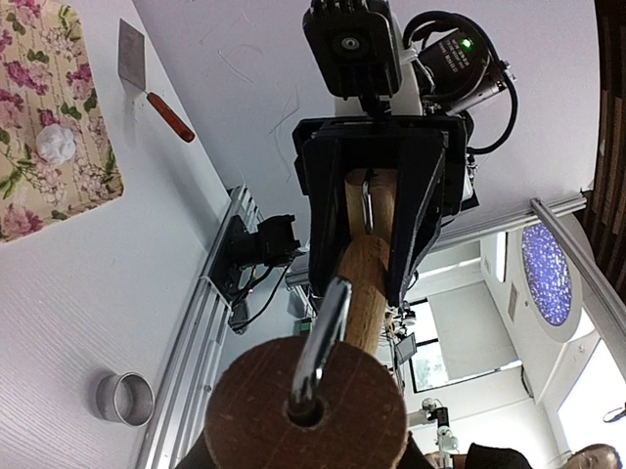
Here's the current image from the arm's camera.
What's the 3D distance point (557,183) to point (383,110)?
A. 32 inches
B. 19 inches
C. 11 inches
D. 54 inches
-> A
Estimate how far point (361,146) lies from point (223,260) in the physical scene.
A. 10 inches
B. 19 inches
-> B
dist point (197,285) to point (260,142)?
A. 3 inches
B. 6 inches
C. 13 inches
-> C
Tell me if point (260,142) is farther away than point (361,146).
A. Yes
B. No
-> A
